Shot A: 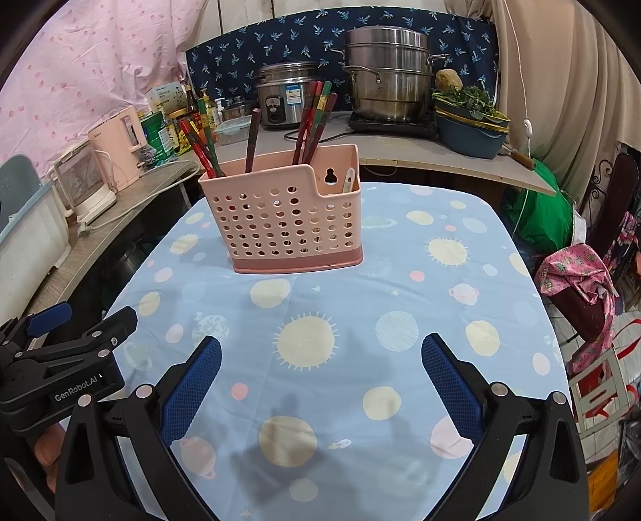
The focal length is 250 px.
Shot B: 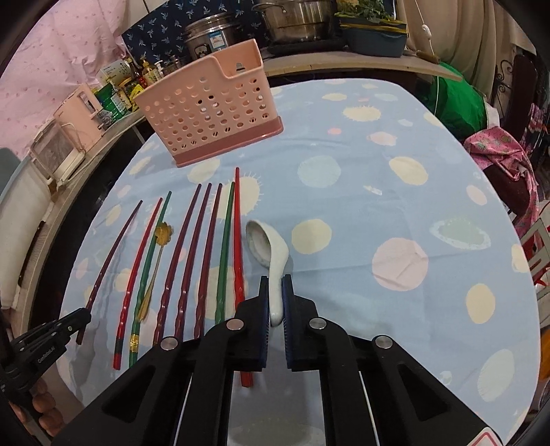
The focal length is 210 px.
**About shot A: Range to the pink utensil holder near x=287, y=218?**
28.0 centimeters.

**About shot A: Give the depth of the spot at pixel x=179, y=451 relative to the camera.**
17.0 centimeters.

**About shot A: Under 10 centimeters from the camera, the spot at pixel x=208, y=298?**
Nope.

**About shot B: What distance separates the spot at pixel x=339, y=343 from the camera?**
6.0 centimeters.

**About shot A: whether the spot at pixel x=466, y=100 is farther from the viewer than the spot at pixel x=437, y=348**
Yep.

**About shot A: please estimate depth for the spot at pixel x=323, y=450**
17.5 centimeters.

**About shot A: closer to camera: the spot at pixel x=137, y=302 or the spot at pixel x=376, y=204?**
The spot at pixel x=137, y=302.

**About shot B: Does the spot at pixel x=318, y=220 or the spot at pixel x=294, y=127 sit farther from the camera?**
The spot at pixel x=294, y=127.

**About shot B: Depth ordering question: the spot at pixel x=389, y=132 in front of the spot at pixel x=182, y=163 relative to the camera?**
Yep.

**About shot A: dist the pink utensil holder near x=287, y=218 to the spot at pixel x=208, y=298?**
15.6 centimeters.

